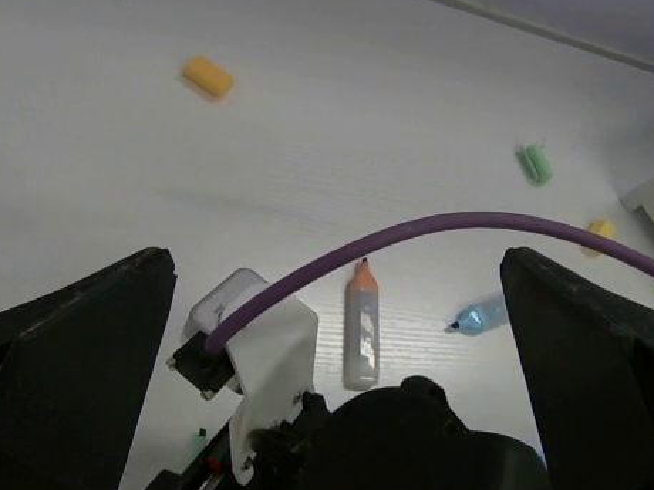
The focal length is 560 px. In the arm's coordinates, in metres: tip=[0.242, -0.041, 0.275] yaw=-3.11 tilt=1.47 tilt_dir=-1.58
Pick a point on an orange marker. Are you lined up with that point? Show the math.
Orange marker: pixel (361, 296)
Where the gripper would land if it went straight down: (204, 429)
Offset right in the picture ≈ 0.106 m
Offset up in the picture ≈ 0.104 m
Picture right, in the arm's axes = (cos(yaw), sin(yaw)) = (cos(-3.11), sin(-3.11)) = (-1.000, -0.032)
Picture up, in the arm's axes = (-sin(yaw), cos(yaw)) = (0.032, -1.000)
Move = offset right × picture right + offset up × picture up = 0.106 × (-1.000, -0.032) + 0.104 × (0.032, -1.000) = (-0.103, -0.107) m
Target = tip + move = (0.242, -0.041) + (-0.103, -0.107) = (0.139, -0.148) m
Distance to move = √((-0.103)² + (-0.107)²) = 0.149 m
Lined up (within 0.02 m)? 0.149 ≥ 0.02, so no
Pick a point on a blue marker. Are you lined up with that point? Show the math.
Blue marker: pixel (478, 317)
Where the gripper would land if it went straight down: (204, 429)
Offset right in the picture ≈ 0.212 m
Offset up in the picture ≈ 0.100 m
Picture right, in the arm's axes = (cos(yaw), sin(yaw)) = (cos(-3.11), sin(-3.11)) = (-1.000, -0.032)
Picture up, in the arm's axes = (-sin(yaw), cos(yaw)) = (0.032, -1.000)
Move = offset right × picture right + offset up × picture up = 0.212 × (-1.000, -0.032) + 0.100 × (0.032, -1.000) = (-0.209, -0.107) m
Target = tip + move = (0.242, -0.041) + (-0.209, -0.107) = (0.033, -0.148) m
Distance to move = √((-0.209)² + (-0.107)²) = 0.235 m
Lined up (within 0.02 m)? 0.235 ≥ 0.02, so no
